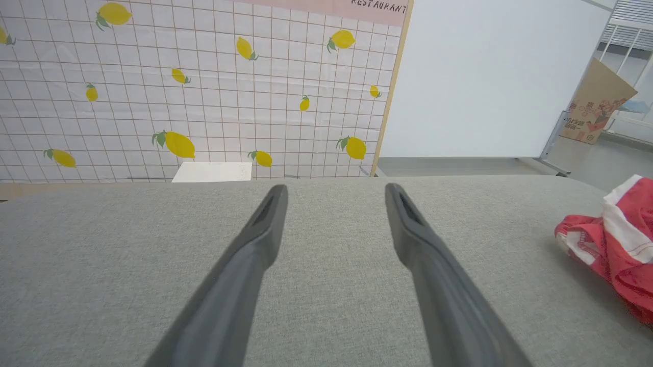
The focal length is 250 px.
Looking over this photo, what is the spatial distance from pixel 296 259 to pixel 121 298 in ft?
0.480

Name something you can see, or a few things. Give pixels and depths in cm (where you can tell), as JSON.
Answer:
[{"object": "cardboard box", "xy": [597, 107]}, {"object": "white board", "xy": [484, 77], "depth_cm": 109.2}]

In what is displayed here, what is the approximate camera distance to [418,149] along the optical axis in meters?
1.213

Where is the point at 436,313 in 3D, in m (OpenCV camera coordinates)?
(0.034, 0.042, 0.074)

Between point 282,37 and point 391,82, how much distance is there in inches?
14.87

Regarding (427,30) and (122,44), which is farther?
(427,30)

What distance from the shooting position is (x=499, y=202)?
387mm

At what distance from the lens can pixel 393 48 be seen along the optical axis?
79.5 centimetres

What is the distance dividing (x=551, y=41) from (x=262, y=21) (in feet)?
4.139

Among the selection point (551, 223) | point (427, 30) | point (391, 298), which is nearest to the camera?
point (391, 298)

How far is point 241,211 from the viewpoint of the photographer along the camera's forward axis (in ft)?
1.009

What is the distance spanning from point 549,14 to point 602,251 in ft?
4.186

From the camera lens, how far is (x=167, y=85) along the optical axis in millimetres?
713

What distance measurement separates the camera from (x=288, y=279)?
22.7 cm

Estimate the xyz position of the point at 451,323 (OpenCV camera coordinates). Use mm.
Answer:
(36, 42, 68)

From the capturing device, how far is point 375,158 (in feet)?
3.211

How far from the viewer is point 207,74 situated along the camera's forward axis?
2.370 feet

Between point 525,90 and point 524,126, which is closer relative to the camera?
point 525,90
